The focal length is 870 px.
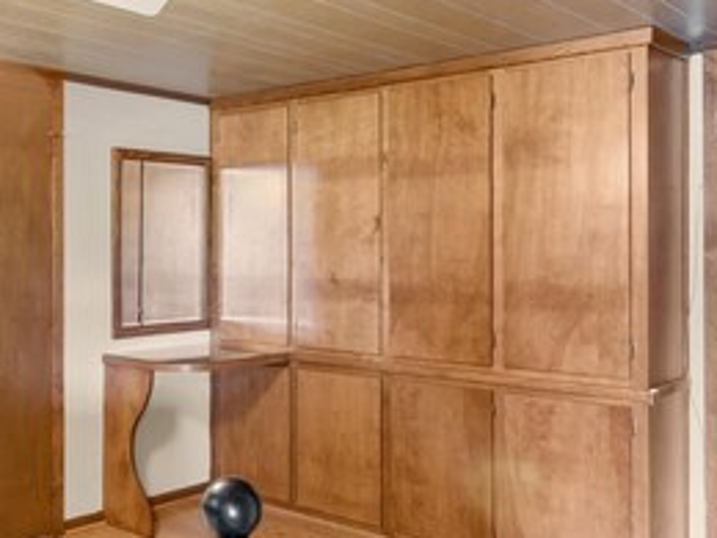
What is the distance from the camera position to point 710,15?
3336 millimetres

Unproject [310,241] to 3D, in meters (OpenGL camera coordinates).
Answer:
(-0.27, 0.14, -4.48)

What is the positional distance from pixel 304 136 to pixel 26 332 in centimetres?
172

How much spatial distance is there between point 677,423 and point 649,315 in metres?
0.60

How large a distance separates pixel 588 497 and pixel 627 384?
0.48m

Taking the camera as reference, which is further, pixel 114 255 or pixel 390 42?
pixel 114 255

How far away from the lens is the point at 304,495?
450 cm

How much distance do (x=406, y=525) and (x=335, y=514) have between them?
1.35ft

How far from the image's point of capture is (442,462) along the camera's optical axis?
403 cm

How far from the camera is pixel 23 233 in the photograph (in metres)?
3.76

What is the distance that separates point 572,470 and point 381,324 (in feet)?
3.42

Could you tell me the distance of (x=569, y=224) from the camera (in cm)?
369

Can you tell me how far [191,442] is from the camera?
4.74 m

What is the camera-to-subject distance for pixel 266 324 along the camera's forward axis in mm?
4646

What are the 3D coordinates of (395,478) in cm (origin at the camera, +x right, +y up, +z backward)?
(15, -98, -418)

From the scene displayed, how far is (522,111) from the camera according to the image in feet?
12.5

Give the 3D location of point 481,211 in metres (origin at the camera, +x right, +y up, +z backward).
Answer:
(0.50, 0.25, -3.91)

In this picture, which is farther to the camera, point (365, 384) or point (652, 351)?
point (365, 384)

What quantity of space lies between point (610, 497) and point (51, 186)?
2.72 meters

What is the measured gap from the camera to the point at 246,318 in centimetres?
473
